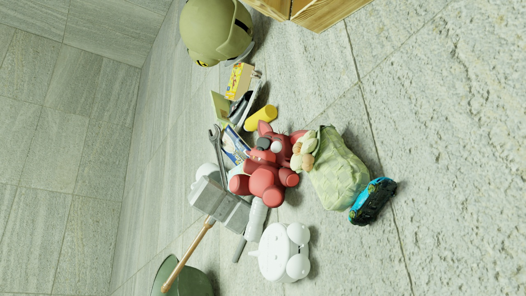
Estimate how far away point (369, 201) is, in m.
0.629
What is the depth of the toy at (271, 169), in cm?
90.8
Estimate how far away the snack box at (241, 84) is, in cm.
129.0
